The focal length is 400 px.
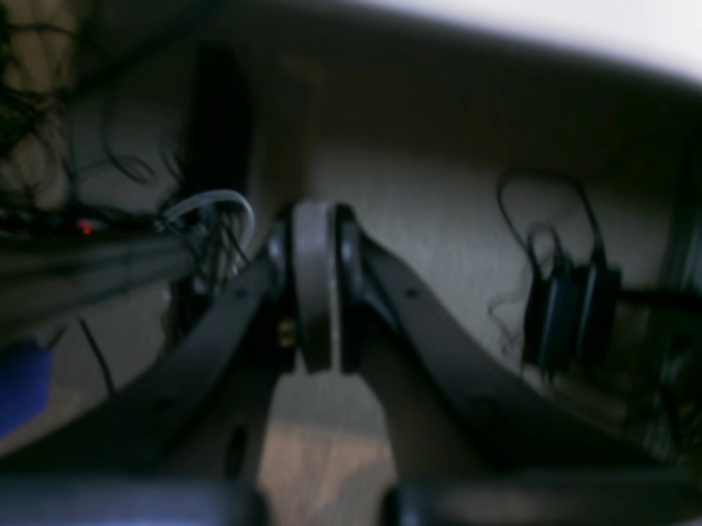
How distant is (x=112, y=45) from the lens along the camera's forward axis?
1.286ft

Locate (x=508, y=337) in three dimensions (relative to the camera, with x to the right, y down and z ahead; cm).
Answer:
(18.4, 8.8, 47.9)

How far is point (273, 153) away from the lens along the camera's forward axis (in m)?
0.424

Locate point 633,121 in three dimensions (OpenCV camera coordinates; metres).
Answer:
(0.323, -0.162, 0.475)

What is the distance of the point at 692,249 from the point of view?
0.501m

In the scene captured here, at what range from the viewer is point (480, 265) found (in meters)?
0.467

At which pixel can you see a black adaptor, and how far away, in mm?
(566, 308), 483 mm

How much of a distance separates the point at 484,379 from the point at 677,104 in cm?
58.2

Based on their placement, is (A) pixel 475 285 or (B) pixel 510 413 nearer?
(B) pixel 510 413

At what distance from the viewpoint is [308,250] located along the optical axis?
3.62 inches

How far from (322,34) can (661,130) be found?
40.3 cm

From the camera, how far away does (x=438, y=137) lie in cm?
44.8

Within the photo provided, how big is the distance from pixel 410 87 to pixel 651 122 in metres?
0.285

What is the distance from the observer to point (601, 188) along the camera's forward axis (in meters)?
0.480

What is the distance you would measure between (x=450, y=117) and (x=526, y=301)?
0.227 meters

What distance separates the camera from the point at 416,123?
1.453ft

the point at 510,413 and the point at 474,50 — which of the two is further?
the point at 474,50
